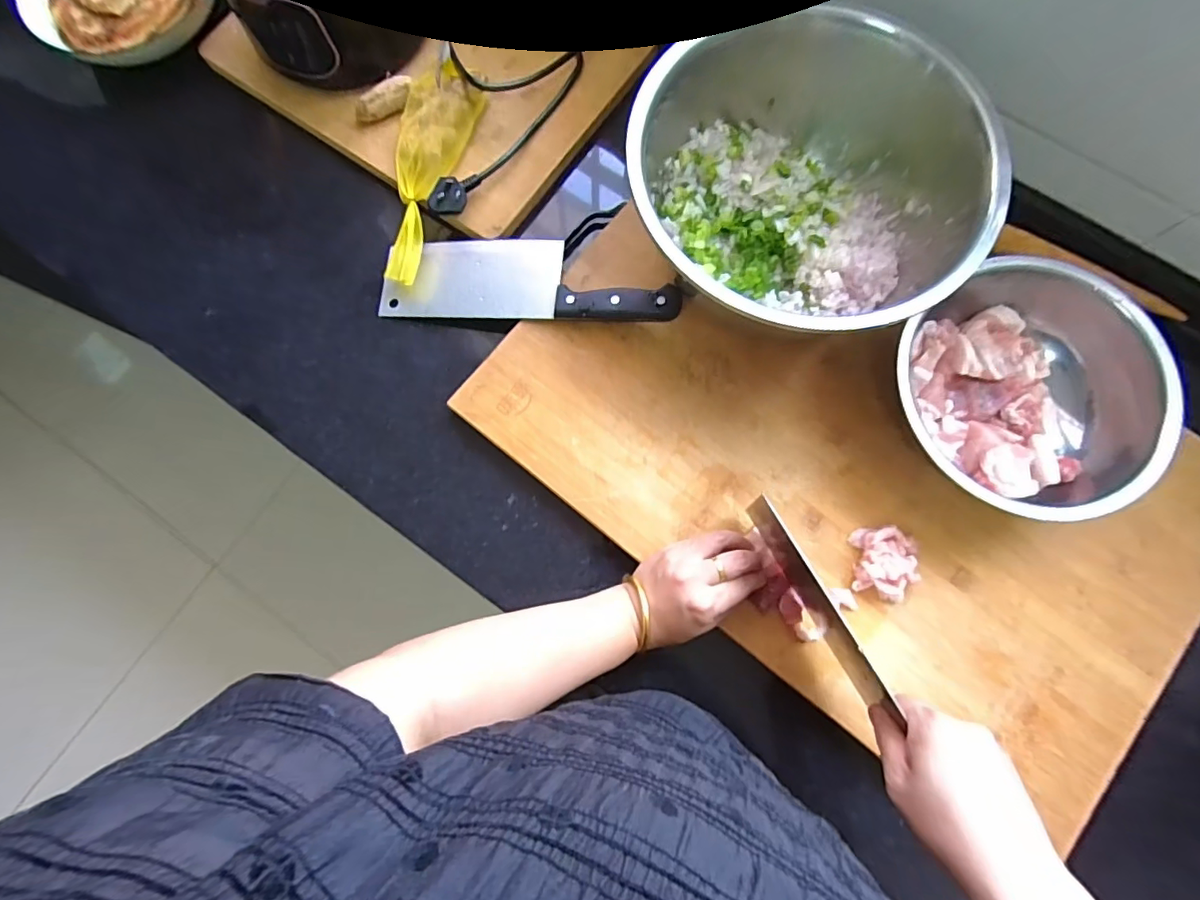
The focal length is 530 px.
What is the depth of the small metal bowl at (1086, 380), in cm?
42.3
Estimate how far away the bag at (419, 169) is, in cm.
50.3
